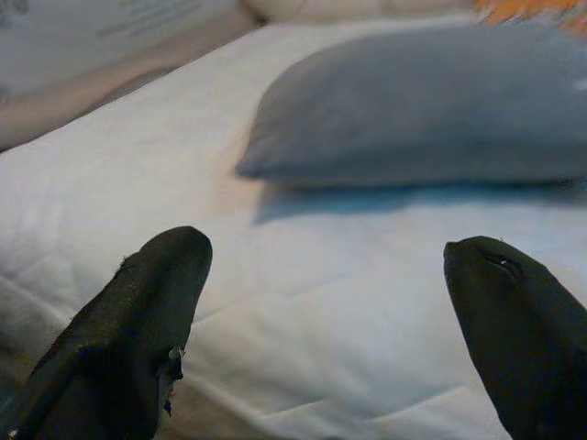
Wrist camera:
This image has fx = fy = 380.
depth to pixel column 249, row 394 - 35.5 centimetres
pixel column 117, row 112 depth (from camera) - 78.6 centimetres
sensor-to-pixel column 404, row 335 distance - 30.8 centimetres
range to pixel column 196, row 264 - 9.3 centimetres
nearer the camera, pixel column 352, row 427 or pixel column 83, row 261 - Pixel column 352, row 427
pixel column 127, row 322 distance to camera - 6.2 centimetres
